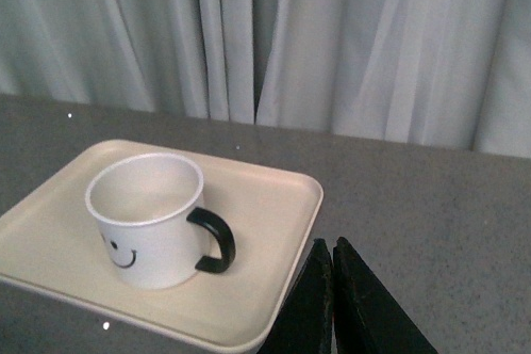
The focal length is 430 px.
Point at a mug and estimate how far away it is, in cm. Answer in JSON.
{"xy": [144, 200], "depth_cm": 39.2}
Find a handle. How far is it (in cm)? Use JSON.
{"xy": [201, 216], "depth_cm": 33.2}
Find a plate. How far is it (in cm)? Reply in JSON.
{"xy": [43, 248], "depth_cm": 40.8}
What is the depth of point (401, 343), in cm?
6.6
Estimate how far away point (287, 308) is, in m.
0.074
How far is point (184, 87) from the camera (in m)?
0.597
